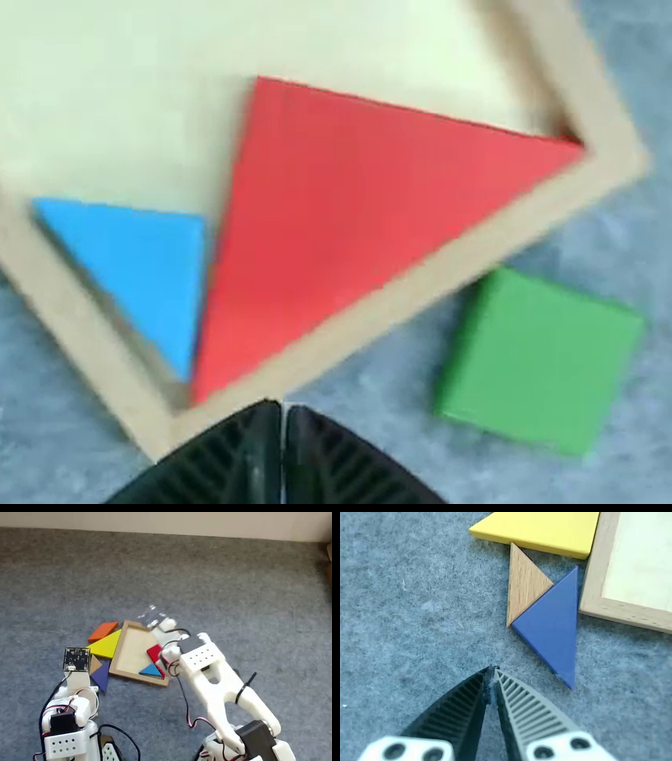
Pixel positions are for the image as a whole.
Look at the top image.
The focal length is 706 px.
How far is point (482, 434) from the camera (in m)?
0.164
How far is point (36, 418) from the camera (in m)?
0.158
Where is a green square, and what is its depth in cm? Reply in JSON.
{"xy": [540, 358], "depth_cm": 15.2}
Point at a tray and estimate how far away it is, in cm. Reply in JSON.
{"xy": [199, 38], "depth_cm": 14.2}
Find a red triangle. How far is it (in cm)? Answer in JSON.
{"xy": [357, 210], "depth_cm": 14.3}
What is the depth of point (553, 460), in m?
0.167
